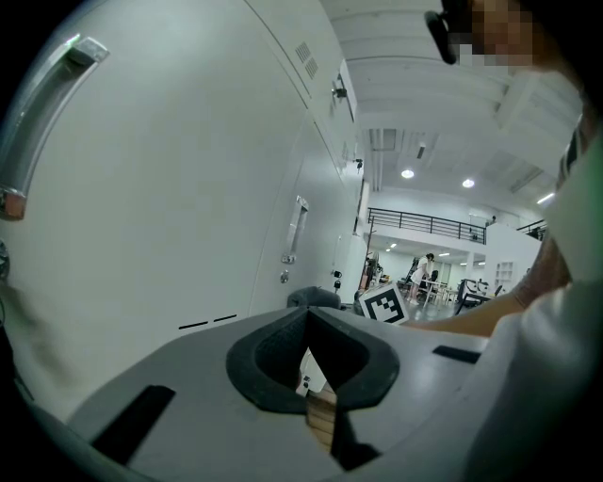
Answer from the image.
> please estimate depth for point column 296, row 236
[m] No need to be exact.
Roughly 0.23 m
> I'm wondering how far point column 281, row 317 is from point column 296, row 236. [m] No need to be exact.
Roughly 0.16 m
> What distance separates point column 371, row 273 from point column 332, row 125 (m)? No need to be exact.
Roughly 4.75 m
> How far away from the viewer does point column 182, row 318 sit (m)? No need to be exact.
Roughly 0.09 m
> What is the depth separation between point column 226, row 171 and point column 371, row 273, the farther of the two (m)? No need to be exact.
Roughly 4.19 m
